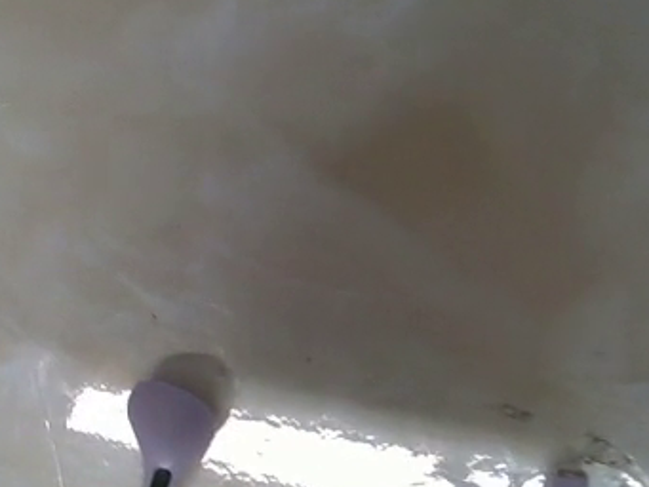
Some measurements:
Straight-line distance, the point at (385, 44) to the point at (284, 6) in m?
0.018 m
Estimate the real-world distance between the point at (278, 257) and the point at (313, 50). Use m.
0.035 m
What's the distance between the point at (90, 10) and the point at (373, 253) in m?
0.064 m
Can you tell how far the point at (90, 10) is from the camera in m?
0.126 m
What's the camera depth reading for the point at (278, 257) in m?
0.128 m
